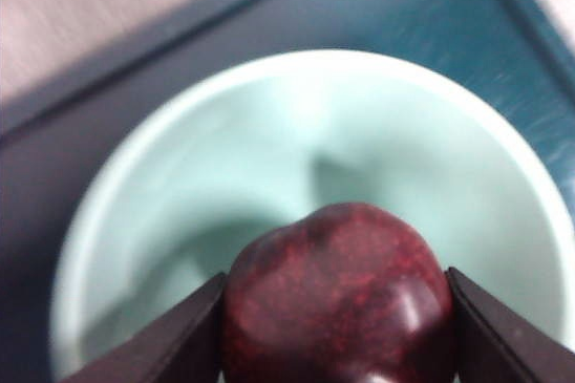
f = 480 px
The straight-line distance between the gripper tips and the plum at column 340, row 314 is 3 centimeters.
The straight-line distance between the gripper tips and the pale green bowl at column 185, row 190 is 5 centimeters.
